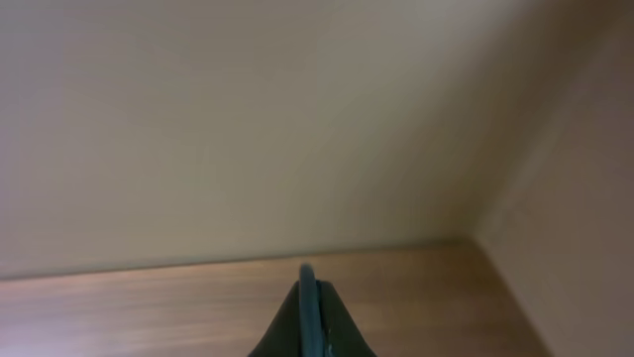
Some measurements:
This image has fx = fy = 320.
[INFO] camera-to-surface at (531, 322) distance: 67.9 centimeters.
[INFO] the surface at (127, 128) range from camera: 49.8 centimeters.
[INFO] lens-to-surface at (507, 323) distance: 67.8 centimeters.
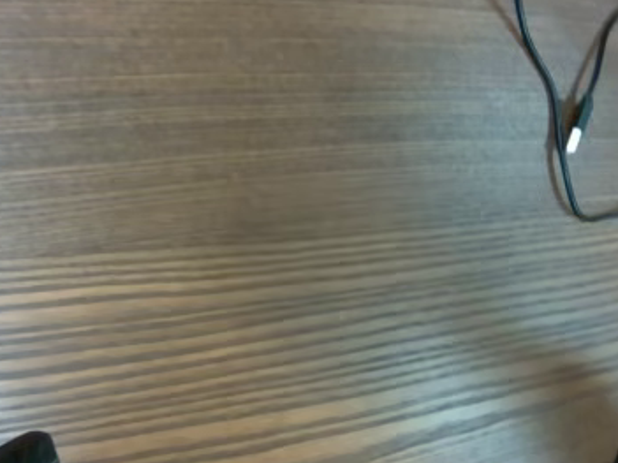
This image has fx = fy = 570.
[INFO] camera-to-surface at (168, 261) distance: 26.8 centimeters.
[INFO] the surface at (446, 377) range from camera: 34.0 centimeters.
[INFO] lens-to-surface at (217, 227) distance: 27.2 centimeters.
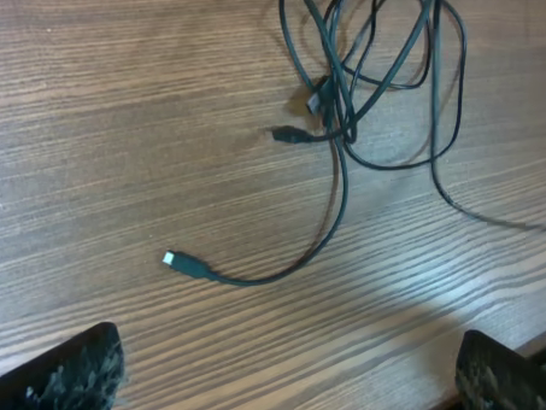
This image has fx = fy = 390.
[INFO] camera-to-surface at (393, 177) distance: 34.5 centimeters.
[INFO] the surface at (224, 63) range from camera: 28.4 centimeters.
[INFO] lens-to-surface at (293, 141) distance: 30.8 centimeters.
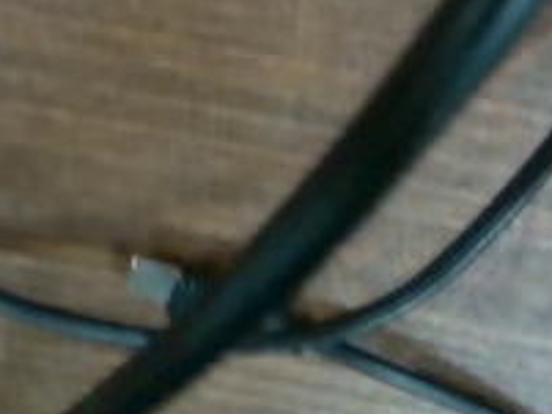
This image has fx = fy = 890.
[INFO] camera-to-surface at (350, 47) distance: 13.2 centimeters.
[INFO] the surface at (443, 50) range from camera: 13.4 centimeters.
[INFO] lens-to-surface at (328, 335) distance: 14.4 centimeters.
